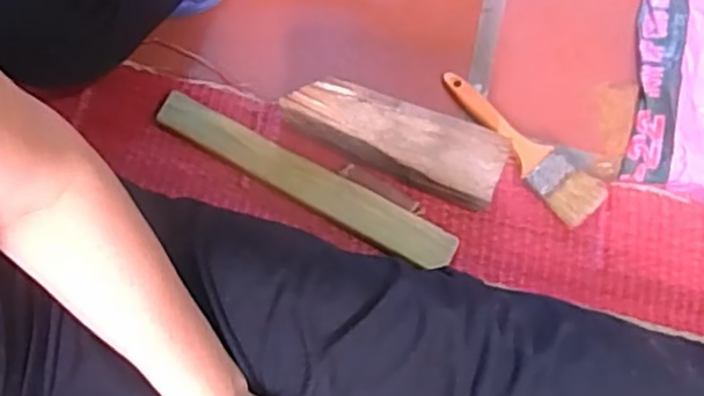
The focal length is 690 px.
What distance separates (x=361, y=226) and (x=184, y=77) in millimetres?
218

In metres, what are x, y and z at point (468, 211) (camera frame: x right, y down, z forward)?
(0.104, 0.012, 0.637)

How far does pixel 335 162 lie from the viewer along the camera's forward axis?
628 millimetres

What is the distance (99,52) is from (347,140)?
21.9 cm

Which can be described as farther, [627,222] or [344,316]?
[627,222]

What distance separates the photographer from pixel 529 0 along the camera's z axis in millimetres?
723

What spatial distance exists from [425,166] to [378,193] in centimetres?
4.8

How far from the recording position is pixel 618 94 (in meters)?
0.69

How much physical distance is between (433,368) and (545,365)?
8.9 cm

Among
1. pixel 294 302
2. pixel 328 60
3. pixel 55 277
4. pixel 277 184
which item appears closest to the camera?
pixel 55 277

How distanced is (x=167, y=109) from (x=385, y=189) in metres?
0.21

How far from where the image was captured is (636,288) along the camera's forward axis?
637 millimetres

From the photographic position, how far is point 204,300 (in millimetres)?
468

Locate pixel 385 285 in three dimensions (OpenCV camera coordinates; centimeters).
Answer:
(2.2, 6.1, 49.3)

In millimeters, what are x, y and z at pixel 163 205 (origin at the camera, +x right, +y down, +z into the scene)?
(-143, 5, 517)

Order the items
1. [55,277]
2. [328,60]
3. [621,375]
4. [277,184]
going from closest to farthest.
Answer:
1. [55,277]
2. [621,375]
3. [277,184]
4. [328,60]

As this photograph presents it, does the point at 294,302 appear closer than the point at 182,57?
Yes

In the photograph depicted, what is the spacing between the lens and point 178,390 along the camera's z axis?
44.0cm

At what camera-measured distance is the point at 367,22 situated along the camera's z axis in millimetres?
679

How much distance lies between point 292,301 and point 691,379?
312 millimetres

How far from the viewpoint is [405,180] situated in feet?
2.04

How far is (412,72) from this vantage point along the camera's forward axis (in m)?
0.67

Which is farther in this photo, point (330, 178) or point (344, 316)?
point (330, 178)
